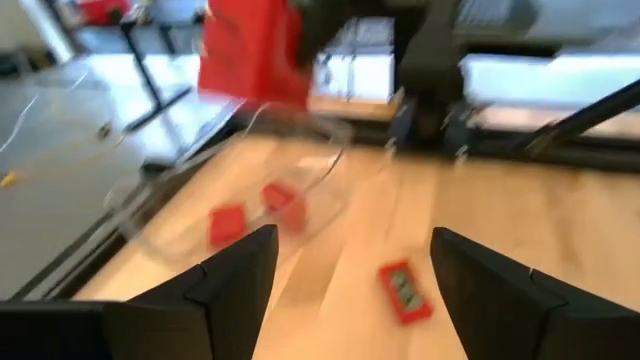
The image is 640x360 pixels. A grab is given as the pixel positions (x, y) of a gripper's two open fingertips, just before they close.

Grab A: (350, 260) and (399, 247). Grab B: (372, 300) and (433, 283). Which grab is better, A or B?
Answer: B

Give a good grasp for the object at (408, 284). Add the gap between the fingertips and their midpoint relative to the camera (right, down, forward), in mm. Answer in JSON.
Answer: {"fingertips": [[378, 300], [429, 285]], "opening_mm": 57, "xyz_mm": [84, 114, 336]}

